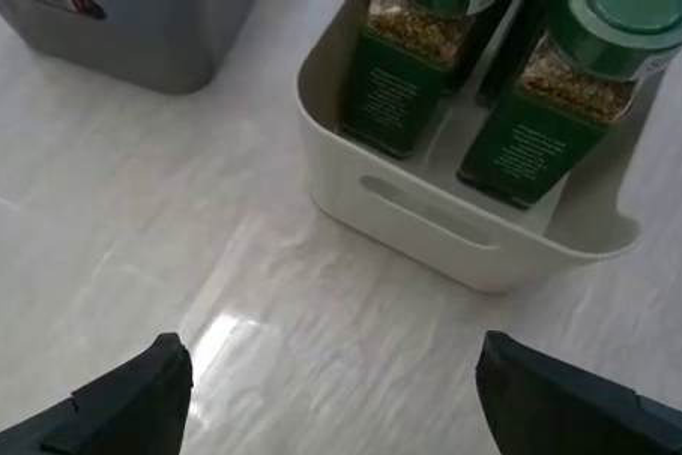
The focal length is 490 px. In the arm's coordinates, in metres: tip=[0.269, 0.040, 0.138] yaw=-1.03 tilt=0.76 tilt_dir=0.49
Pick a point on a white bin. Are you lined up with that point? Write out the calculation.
White bin: at (466, 239)
Spot straight below the gripper: (300, 425)
Offset right in the picture ≈ 0.065 m
Offset up in the picture ≈ 0.065 m
Picture right, in the arm's axes = (cos(yaw), sin(yaw)) = (cos(-1.03), sin(-1.03)) = (0.515, -0.857)
Picture up, in the arm's axes = (-sin(yaw), cos(yaw)) = (0.857, 0.515)
Move = offset right · picture right + offset up · picture up = 0.065 · (0.515, -0.857) + 0.065 · (0.857, 0.515) = (0.089, -0.022) m
Target = tip + move = (0.269, 0.040) + (0.089, -0.022) = (0.358, 0.018) m
Length of the move = √(0.089² + (-0.022)²) = 0.092 m
Lined up (within 0.02 m)? 0.092 ≥ 0.02, so no
